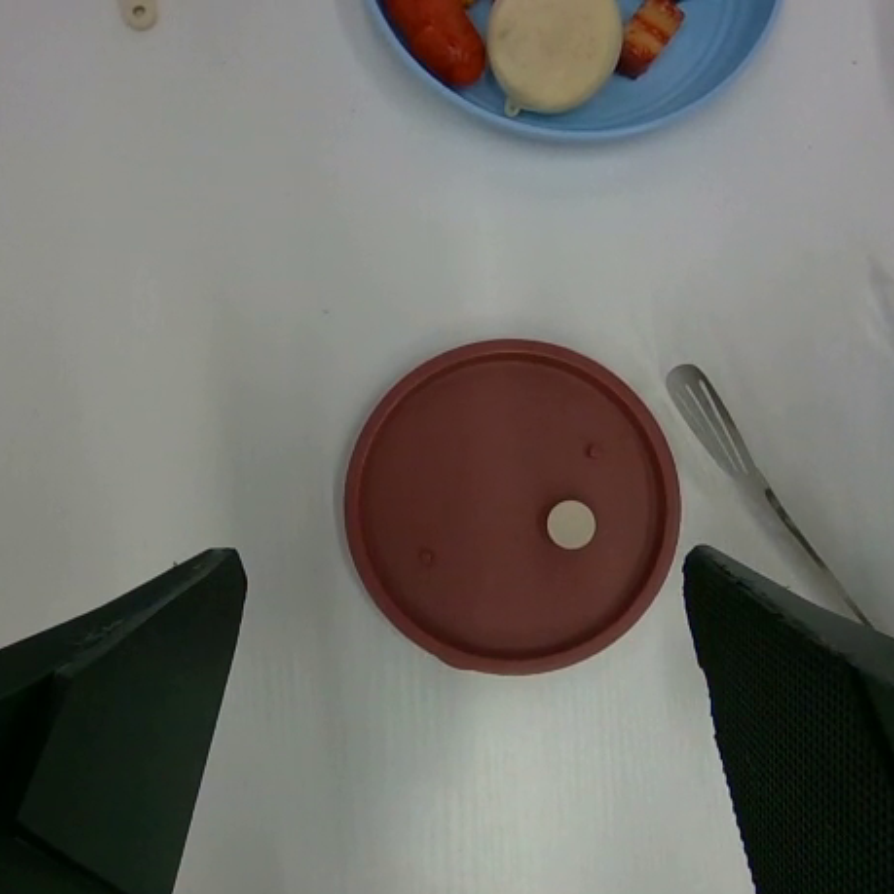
right of the claw: the lid near x=513, y=487? Return a boolean. Answer: true
How far must the jaws travel forward to reach the level of the lid near x=513, y=487? Answer: 5.1 inches
how far ahead of the gripper tips is the blue plate near x=721, y=34 along its axis Answer: 12.3 inches
Should the hand be moved left or right to match up with the blue plate near x=721, y=34? Answer: right
